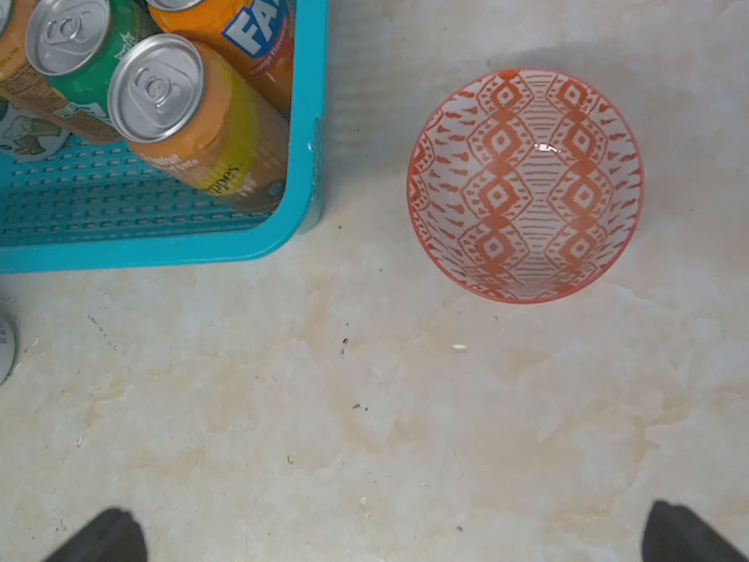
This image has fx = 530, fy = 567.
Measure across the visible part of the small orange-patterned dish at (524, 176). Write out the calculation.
Real size ≈ 11.6 cm
Edges: (407, 185), (642, 185)
Size in pixels = 642 - 407 = 235 px
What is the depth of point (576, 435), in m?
0.284
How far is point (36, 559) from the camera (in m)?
0.348
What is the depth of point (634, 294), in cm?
29.1
